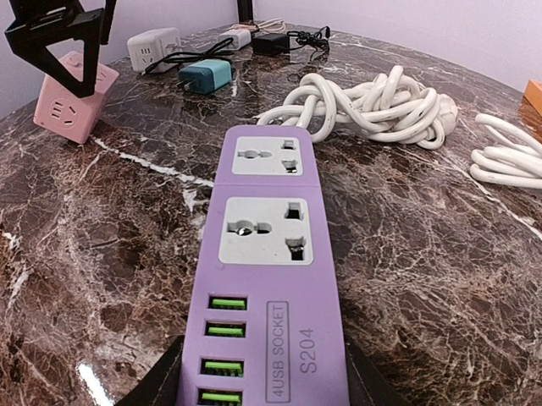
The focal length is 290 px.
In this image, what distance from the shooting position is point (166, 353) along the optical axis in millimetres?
78

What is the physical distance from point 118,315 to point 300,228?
92 millimetres

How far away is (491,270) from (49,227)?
0.894 feet

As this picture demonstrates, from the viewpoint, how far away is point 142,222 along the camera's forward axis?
160mm

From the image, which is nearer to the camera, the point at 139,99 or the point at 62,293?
the point at 62,293

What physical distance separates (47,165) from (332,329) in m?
0.269

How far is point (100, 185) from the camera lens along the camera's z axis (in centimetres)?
18.8

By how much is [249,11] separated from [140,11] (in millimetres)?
312

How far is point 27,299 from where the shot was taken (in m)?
0.120

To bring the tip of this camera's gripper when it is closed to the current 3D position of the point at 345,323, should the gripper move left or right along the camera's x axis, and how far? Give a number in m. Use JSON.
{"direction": "right", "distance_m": 0.035}

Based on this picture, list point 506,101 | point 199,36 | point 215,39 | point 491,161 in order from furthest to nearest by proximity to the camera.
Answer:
point 199,36 > point 215,39 > point 506,101 > point 491,161

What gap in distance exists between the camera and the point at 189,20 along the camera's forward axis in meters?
0.576

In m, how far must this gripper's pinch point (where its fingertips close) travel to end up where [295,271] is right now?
0.031

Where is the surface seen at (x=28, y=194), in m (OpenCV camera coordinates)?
(-0.197, -0.008, 0.188)

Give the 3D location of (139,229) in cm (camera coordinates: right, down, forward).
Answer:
(-7.1, 1.5, 15.6)

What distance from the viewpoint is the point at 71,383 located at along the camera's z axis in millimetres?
91

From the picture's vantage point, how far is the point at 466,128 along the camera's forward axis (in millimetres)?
225

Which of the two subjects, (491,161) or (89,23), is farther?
(491,161)

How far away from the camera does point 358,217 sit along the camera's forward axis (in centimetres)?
15.4

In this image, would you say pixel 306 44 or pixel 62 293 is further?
pixel 306 44

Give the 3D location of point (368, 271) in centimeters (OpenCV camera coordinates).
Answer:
(5.0, 3.2, 13.0)

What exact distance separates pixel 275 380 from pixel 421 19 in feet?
1.934

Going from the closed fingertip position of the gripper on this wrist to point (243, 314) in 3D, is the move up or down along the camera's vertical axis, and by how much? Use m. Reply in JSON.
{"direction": "up", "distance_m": 0.017}

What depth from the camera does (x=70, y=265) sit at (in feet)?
0.453

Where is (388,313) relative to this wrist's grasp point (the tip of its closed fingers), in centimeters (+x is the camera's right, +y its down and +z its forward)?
(5.4, -0.4, 2.0)

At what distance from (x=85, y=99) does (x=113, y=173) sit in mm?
79

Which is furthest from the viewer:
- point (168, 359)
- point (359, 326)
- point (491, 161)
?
point (491, 161)
